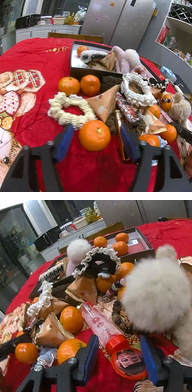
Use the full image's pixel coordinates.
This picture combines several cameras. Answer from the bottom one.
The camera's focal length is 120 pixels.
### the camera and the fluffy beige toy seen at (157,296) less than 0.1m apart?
Yep

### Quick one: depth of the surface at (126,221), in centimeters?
105.0cm

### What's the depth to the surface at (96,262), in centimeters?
16.5cm

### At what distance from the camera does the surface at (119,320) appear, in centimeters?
13.7cm

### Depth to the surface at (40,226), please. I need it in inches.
76.9in

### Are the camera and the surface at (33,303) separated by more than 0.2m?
Yep

